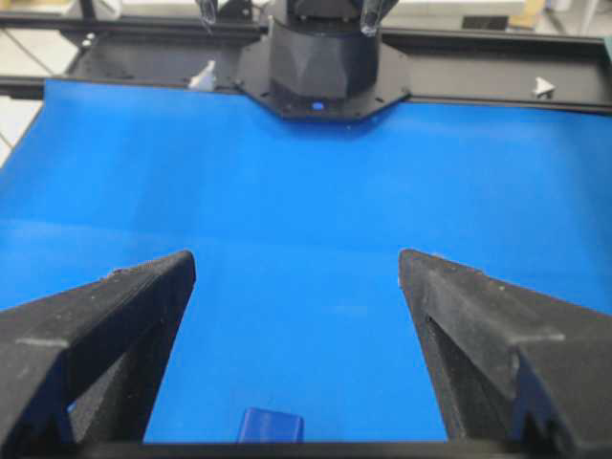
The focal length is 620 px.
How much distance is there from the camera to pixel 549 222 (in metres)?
0.58

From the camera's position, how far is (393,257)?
54.4 centimetres

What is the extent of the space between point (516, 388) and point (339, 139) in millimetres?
582

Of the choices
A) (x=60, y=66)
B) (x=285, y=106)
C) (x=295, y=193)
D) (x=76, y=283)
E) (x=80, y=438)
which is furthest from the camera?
(x=60, y=66)

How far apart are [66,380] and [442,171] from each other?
573 mm

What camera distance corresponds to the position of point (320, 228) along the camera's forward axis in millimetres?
567

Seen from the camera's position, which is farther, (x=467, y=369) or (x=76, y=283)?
(x=76, y=283)

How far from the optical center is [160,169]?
61.4 cm

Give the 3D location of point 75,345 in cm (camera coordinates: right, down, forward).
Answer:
(-3.3, 1.6, 9.1)

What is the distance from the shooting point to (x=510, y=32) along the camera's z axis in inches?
32.12

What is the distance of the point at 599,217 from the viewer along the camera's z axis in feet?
1.93

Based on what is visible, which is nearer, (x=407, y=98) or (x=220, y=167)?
(x=220, y=167)

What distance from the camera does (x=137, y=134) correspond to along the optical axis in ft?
2.14

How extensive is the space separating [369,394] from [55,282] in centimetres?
26.8

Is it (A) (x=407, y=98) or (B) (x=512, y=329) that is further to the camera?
(A) (x=407, y=98)

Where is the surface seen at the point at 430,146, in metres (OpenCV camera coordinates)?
(0.135, -0.095, 0.654)

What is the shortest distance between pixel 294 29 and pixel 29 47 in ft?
1.29

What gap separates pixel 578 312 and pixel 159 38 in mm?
799

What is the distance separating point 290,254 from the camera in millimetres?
541

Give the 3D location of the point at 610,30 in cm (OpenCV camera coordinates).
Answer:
(108.9, -73.3, 218.9)

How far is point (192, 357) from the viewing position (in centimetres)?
46.3

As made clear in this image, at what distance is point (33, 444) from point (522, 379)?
0.07m

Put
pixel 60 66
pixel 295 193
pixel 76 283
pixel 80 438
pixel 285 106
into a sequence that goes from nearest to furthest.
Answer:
pixel 80 438 → pixel 76 283 → pixel 295 193 → pixel 285 106 → pixel 60 66
